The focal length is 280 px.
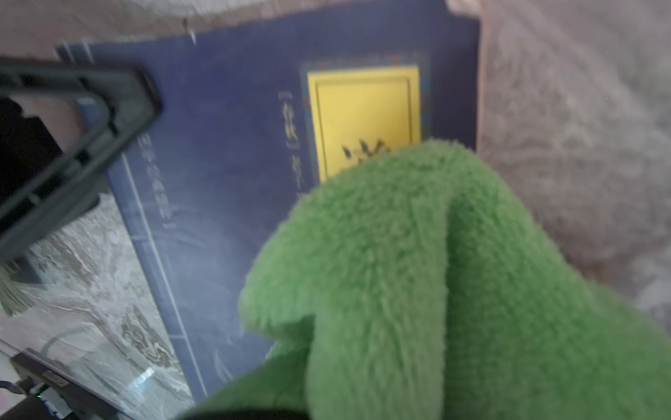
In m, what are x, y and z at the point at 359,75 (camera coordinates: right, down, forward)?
(0.007, -0.035, 0.076)

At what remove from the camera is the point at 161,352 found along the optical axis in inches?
8.10

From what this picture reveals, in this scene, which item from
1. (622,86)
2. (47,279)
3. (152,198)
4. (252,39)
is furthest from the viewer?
(47,279)

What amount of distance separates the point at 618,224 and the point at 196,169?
0.134m

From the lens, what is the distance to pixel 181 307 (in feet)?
0.524

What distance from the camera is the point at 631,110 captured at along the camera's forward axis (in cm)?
5.6

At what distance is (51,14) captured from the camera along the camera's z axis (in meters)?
0.132

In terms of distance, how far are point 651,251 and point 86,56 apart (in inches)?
7.61

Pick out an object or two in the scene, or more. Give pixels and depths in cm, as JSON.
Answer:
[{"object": "yellow label", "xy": [364, 113], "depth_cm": 7.9}]

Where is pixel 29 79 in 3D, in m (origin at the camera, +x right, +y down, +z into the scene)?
(-0.098, -0.039, 0.098)

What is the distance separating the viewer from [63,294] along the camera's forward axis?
0.818 feet

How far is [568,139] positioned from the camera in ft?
0.208

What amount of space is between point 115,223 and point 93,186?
0.055 meters

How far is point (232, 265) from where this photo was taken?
12.7cm

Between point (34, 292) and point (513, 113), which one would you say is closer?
point (513, 113)

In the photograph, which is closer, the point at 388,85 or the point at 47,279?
the point at 388,85

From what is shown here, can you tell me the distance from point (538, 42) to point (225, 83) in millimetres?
91

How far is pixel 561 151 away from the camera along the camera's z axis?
65mm
